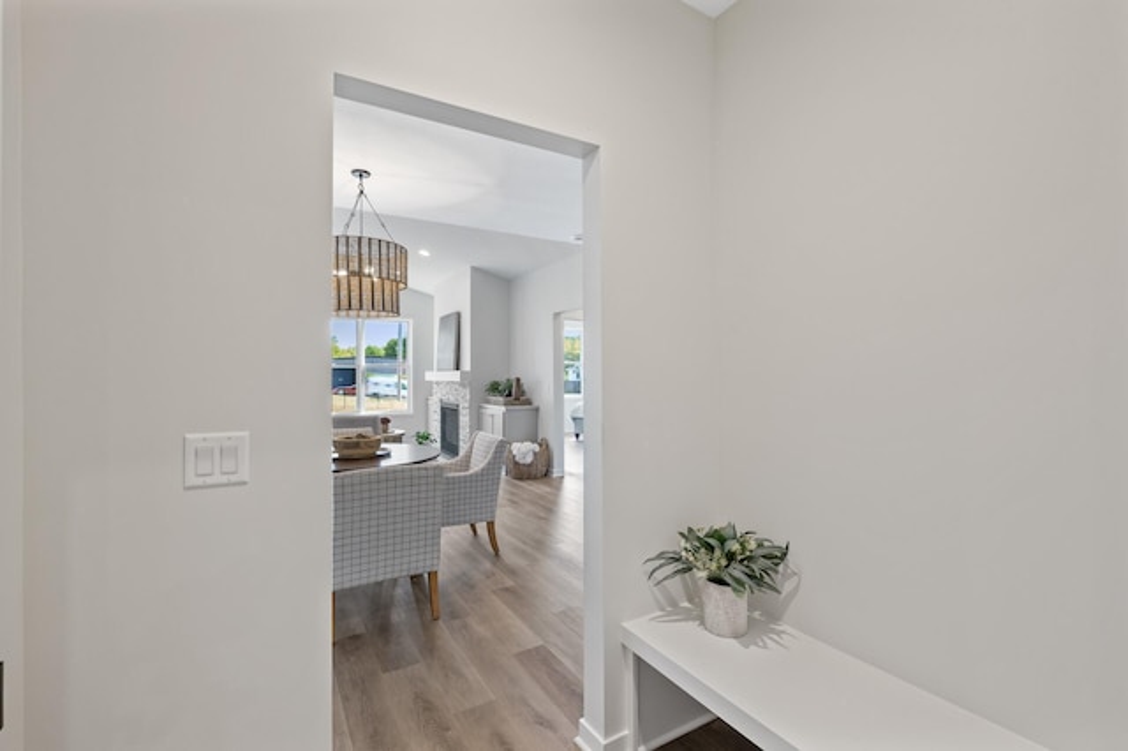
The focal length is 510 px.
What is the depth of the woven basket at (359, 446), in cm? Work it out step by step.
Edge pixels: (333, 445), (381, 444)
Physical size ≈ 32.4 cm
Size in the image = √((381 − 333)² + (445 − 444)²) = 48 px
Depth = focal length × physical size ÷ size in the image = 510 × 32.4 ÷ 48 = 344.2 cm
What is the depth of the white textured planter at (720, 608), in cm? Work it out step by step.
Edge pixels: (723, 585), (723, 638)
Physical size ≈ 16.8 cm
Size in the image = 638 − 585 = 53 px
Depth = focal length × physical size ÷ size in the image = 510 × 16.8 ÷ 53 = 161.7 cm
